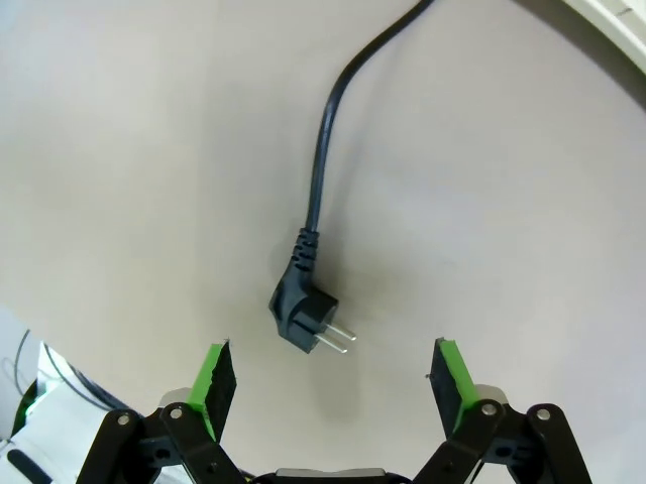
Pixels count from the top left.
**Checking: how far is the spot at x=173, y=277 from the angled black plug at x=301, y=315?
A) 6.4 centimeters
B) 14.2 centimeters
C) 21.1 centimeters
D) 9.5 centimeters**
D) 9.5 centimeters

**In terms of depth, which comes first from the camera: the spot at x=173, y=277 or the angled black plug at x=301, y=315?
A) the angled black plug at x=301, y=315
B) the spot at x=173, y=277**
A) the angled black plug at x=301, y=315

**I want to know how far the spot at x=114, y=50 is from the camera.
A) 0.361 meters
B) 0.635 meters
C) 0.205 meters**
C) 0.205 meters

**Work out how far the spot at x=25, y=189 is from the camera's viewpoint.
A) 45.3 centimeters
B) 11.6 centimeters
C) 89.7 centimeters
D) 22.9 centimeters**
D) 22.9 centimeters

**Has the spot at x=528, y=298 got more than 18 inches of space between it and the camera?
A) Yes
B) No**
B) No

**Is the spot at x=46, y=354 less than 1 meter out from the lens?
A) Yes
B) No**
A) Yes

